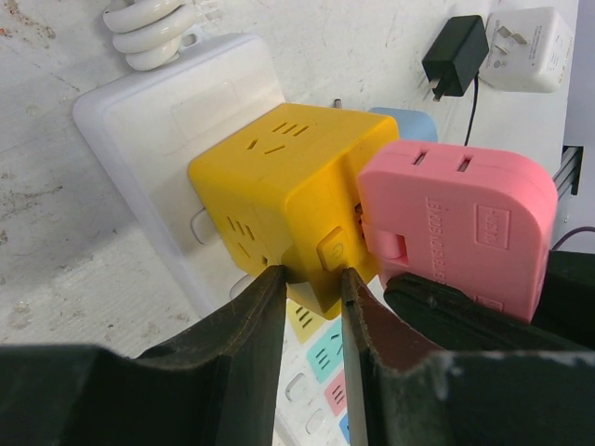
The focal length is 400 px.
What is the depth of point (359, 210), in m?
0.141
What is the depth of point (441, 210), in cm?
11.2
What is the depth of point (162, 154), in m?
0.148
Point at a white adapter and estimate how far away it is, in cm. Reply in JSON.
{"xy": [528, 32], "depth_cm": 32.4}
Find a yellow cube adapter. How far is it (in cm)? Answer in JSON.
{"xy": [273, 178], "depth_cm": 12.8}
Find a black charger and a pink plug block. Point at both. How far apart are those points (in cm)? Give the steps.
Black charger: at (456, 53), depth ≈ 28.7 cm
Pink plug block: at (459, 202), depth ≈ 10.7 cm
Difference across the image ≈ 13.2 cm
Depth difference = 28.7 - 10.7 = 18.0 cm
Distance = √(difference across the image² + depth difference²) = √(13.2² + 18.0²) = 22.3 cm
